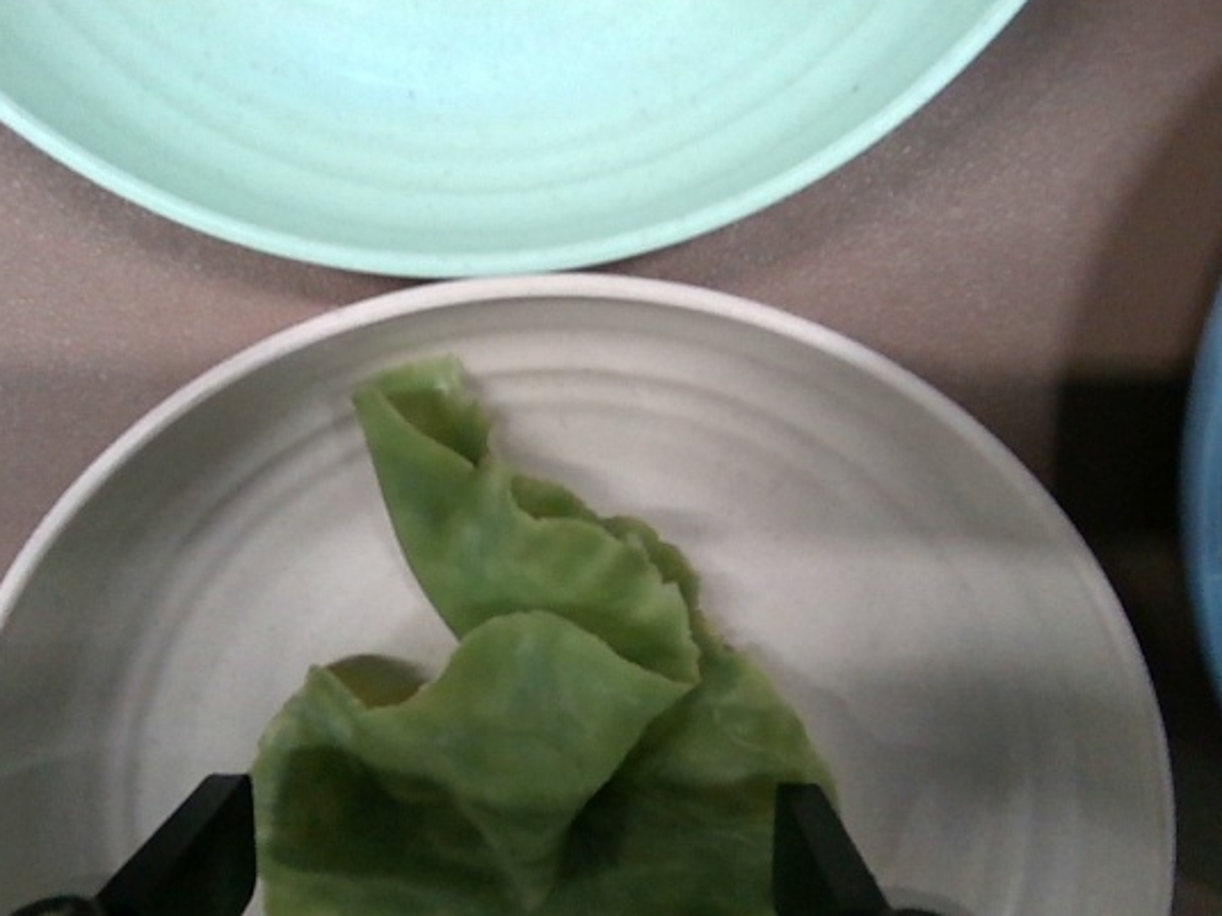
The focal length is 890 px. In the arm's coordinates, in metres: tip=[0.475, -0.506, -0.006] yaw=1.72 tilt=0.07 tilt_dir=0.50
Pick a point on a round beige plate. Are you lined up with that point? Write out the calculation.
Round beige plate: at (930, 547)
Spot straight below the gripper: (515, 824)
Offset right in the image: about 0.071 m
Offset up in the image: about 0.054 m
Image right, in the arm's axes = (cos(yaw), sin(yaw)) = (cos(1.72), sin(1.72)) = (-0.149, 0.989)
Image up, in the arm's axes = (-sin(yaw), cos(yaw)) = (-0.989, -0.149)
Move = offset right * image right + offset up * image up = 0.071 * (-0.149, 0.989) + 0.054 * (-0.989, -0.149) = (-0.064, 0.062) m
Target = tip + move = (0.475, -0.506) + (-0.064, 0.062) = (0.411, -0.444) m
Length of the move = sqrt((-0.064)^2 + 0.062^2) = 0.089 m
Lined up (within 0.02 m)? 0.089 >= 0.02, so no
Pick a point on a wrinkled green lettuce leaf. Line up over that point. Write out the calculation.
Wrinkled green lettuce leaf: at (531, 802)
Spot straight below the gripper: (515, 824)
Offset right in the image: about 0.004 m
Offset up in the image: about 0.017 m
Image right, in the arm's axes = (cos(yaw), sin(yaw)) = (cos(1.72), sin(1.72)) = (-0.149, 0.989)
Image up, in the arm's axes = (-sin(yaw), cos(yaw)) = (-0.989, -0.149)
Move = offset right * image right + offset up * image up = 0.004 * (-0.149, 0.989) + 0.017 * (-0.989, -0.149) = (-0.017, 0.001) m
Target = tip + move = (0.475, -0.506) + (-0.017, 0.001) = (0.458, -0.505) m
Length of the move = sqrt((-0.017)^2 + 0.001^2) = 0.017 m
Lined up already (within 0.02 m)? 0.017 < 0.02, so yes
